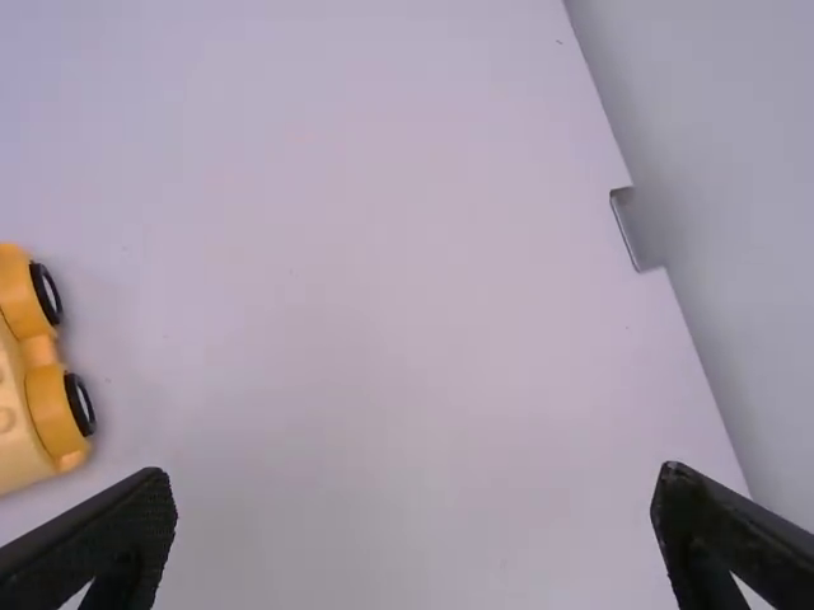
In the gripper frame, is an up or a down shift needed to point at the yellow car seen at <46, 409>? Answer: Down.
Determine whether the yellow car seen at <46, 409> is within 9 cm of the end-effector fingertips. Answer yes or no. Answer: No.
